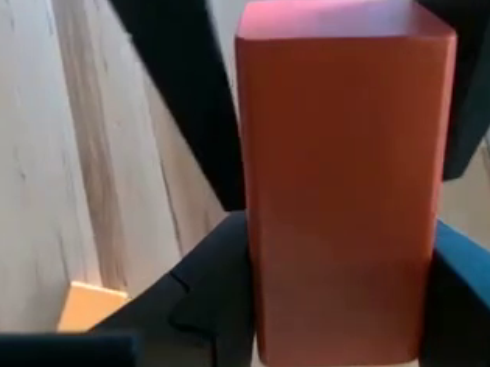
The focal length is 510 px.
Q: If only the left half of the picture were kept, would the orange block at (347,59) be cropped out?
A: Yes
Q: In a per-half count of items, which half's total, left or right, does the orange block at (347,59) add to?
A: Right
